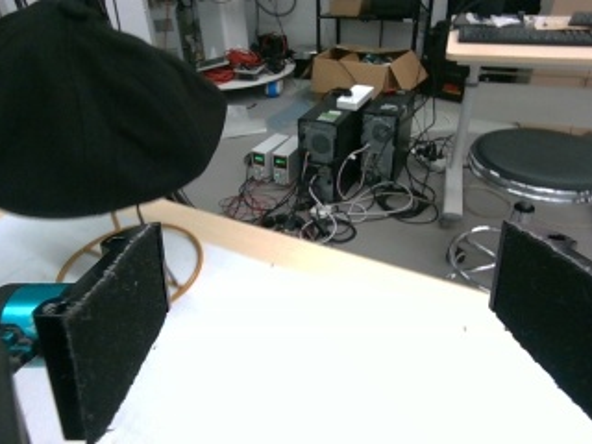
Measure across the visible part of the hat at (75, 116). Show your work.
Actual size ≈ 15.2 cm
Opposite edges: (18, 211), (125, 34)
Apparent size = √((125 − 18)² + (211 − 34)²) = 207 px
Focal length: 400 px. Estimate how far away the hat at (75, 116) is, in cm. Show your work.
Distance = focal length × actual size ÷ apparent size = 400 × 15.2 ÷ 207 = 29.4 cm
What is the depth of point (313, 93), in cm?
288.1
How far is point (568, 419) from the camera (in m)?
0.290
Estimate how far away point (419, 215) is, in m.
1.610
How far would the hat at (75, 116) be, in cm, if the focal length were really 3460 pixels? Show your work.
Distance = focal length × actual size ÷ apparent size = 3460 × 15.2 ÷ 207 = 254.1 cm
